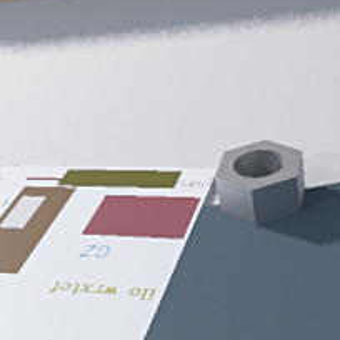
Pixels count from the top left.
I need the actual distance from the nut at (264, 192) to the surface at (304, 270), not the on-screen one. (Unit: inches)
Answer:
1.7 inches
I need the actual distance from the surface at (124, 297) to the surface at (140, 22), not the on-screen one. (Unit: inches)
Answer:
13.7 inches
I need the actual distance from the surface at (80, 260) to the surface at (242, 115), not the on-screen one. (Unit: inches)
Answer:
5.9 inches
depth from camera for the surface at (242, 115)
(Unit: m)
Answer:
0.417 meters
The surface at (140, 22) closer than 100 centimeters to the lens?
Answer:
yes
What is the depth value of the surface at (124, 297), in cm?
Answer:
29.1 centimeters
